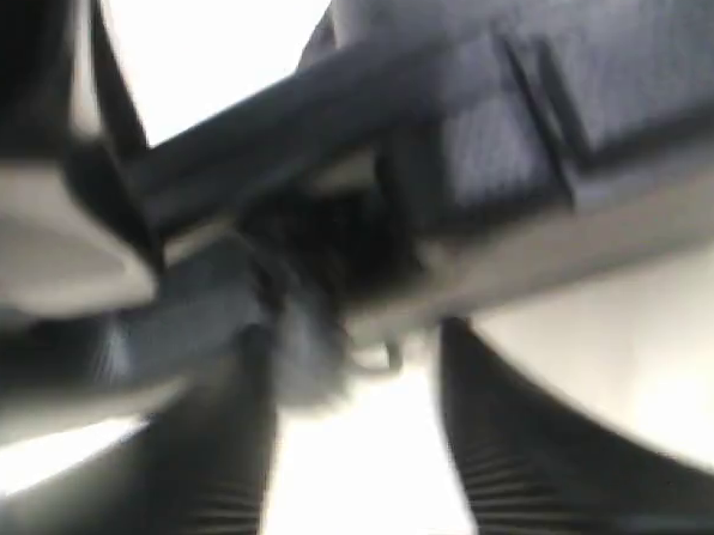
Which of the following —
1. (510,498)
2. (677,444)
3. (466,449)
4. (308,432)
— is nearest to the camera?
(510,498)

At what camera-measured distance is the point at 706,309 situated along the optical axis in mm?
239

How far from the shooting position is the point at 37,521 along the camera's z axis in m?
0.056

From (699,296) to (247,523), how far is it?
0.703 ft

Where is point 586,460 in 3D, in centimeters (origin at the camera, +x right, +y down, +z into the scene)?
(2.5, 2.1, 6.7)

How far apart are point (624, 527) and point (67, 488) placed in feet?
0.177

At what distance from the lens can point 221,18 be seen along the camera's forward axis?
41.8 cm

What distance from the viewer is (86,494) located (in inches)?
2.44

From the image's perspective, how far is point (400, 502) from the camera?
284 millimetres

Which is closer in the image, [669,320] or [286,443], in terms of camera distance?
[669,320]

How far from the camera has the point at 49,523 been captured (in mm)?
55

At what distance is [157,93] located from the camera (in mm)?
435

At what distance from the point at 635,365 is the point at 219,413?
214mm

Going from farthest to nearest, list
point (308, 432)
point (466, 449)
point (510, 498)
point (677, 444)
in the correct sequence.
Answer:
point (308, 432) → point (677, 444) → point (466, 449) → point (510, 498)

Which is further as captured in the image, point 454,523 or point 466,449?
point 454,523

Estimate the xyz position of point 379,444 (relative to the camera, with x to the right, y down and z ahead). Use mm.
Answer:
(11, 85, 292)

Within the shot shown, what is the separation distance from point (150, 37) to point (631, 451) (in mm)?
470

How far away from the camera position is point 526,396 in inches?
3.37

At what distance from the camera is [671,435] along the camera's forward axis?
23.6cm

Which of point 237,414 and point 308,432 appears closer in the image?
point 237,414

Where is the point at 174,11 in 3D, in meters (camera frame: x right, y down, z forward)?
(-0.140, -0.196, 0.442)

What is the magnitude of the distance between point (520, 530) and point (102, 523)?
0.043m

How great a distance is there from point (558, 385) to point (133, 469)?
22.6 centimetres
